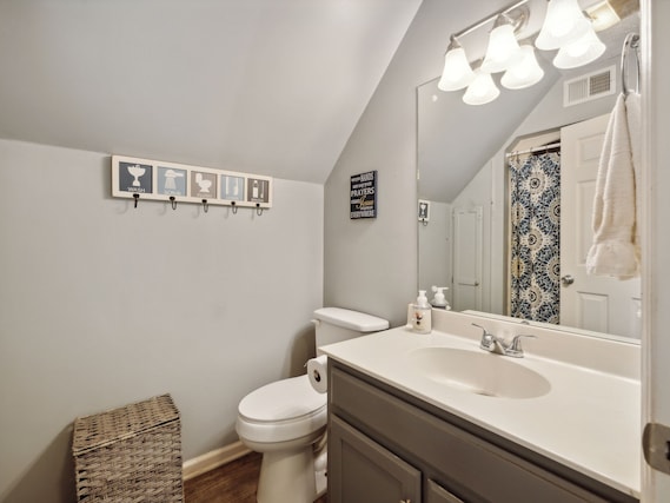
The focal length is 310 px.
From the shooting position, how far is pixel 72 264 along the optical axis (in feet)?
4.34

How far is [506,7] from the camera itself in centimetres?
120

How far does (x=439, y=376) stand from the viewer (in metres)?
1.19

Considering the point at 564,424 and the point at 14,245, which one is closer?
the point at 564,424

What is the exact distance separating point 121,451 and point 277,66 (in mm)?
1721

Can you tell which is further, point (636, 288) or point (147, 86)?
point (147, 86)

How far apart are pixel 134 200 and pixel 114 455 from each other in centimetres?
105

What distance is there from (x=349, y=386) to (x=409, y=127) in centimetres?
121

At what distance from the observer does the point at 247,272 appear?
1800mm

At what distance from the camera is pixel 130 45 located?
44.6 inches

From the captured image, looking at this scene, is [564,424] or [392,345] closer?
[564,424]

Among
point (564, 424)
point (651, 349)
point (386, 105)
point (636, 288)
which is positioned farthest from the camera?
point (386, 105)

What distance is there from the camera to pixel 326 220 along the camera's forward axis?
2064 mm

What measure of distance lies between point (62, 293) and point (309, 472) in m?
1.34

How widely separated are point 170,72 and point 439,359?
1549 millimetres

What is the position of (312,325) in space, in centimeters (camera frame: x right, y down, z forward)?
(-15, 49, 207)

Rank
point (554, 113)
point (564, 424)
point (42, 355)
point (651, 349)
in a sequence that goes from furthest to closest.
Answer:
1. point (42, 355)
2. point (554, 113)
3. point (564, 424)
4. point (651, 349)

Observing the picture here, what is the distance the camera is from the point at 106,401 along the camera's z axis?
141 centimetres

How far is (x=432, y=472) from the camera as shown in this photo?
0.81m

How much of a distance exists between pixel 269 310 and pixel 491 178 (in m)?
1.37

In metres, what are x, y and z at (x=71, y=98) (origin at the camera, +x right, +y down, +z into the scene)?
(-1.01, -0.58, 1.19)

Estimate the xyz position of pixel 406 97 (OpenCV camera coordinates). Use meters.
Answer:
(0.35, -0.76, 1.55)

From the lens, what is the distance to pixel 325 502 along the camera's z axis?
4.94 feet
